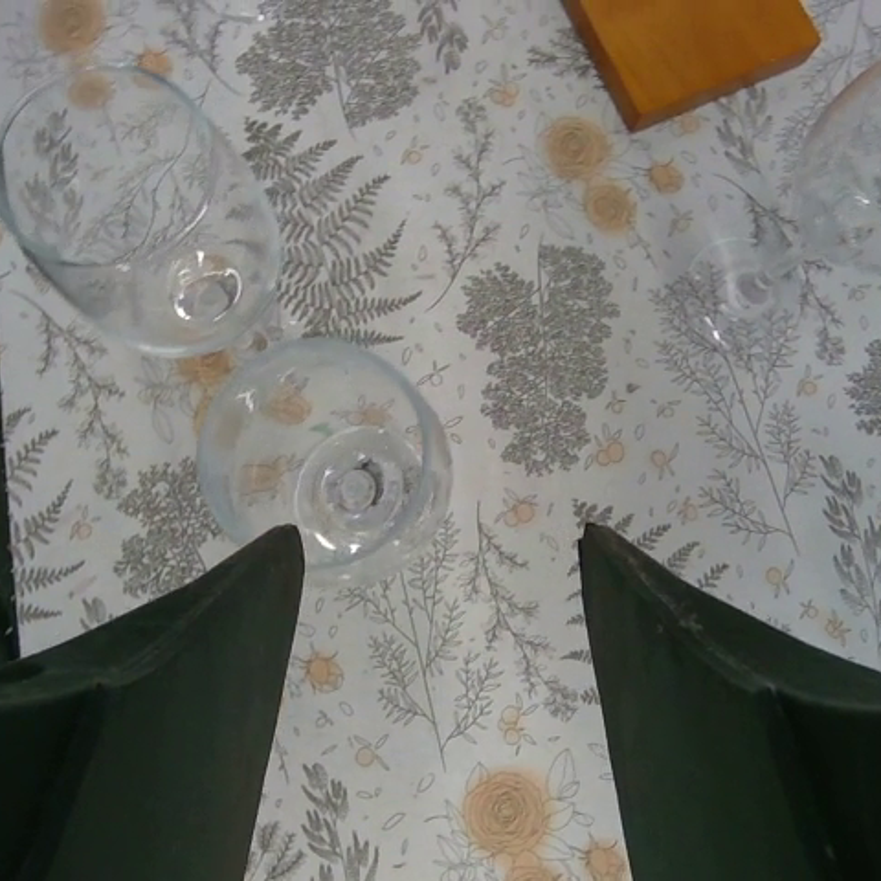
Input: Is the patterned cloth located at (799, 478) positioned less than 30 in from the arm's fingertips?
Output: Yes.
